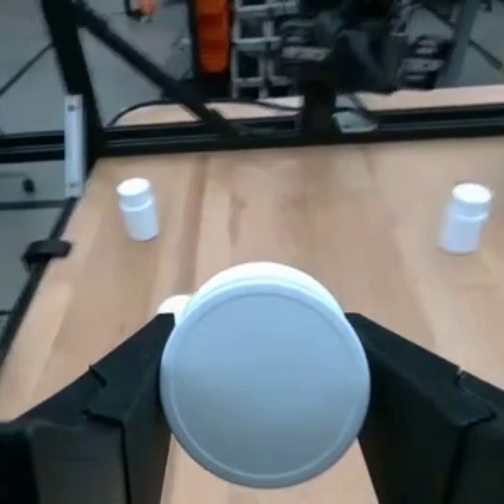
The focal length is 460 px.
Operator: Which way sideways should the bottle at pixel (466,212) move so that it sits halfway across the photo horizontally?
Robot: left
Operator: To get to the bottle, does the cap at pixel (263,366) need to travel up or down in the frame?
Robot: up
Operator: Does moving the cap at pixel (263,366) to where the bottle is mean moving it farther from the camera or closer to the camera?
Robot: farther
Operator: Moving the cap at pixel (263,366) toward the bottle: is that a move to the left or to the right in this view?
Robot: right
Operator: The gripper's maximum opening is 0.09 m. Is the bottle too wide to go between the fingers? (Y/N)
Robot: N
